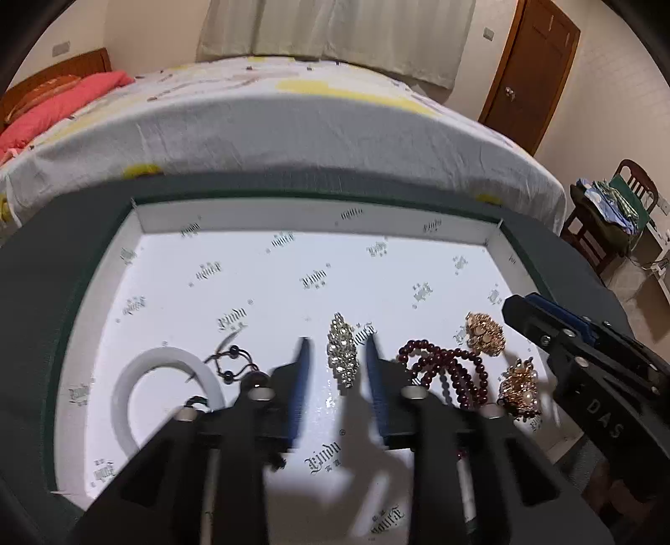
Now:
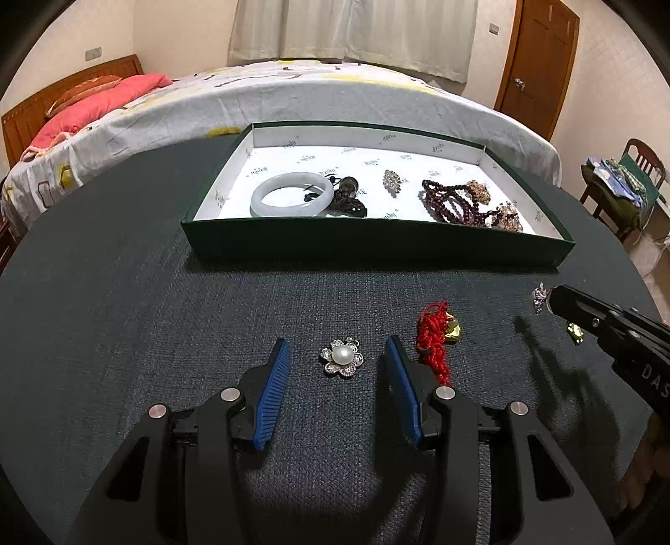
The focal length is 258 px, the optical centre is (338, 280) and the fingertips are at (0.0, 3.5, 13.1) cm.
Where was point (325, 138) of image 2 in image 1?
[245, 218]
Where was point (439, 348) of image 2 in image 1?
out of view
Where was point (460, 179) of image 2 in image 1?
[463, 297]
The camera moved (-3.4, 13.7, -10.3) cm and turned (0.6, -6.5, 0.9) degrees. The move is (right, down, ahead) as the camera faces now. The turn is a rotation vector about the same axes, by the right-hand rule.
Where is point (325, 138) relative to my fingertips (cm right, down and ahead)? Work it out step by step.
Match in image 1: (245, 218)
Lens distortion: too large to triangulate
Depth by eye ≈ 29.3 cm
Right of the camera ≈ -1.7 cm
Down from the camera ≈ -18.1 cm
Offset = (right, down, depth) - fingertips = (-1.7, -18.1, 29.3) - (0.0, 3.5, 13.1) = (-1.7, -21.6, 16.2) cm
Is that point where the fingertips would close? no
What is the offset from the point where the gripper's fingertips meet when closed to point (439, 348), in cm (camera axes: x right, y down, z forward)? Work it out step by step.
Match in image 1: out of view, so can't triangulate
Depth by eye ≈ 12.3 cm
Right of the camera ≈ 5.2 cm
Down from the camera ≈ 3.5 cm
Offset = (right, down, depth) - fingertips = (5.2, 3.5, 12.3) - (0.0, 3.5, 13.1) = (5.2, 0.0, -0.8) cm
Is that point where the fingertips would close? no
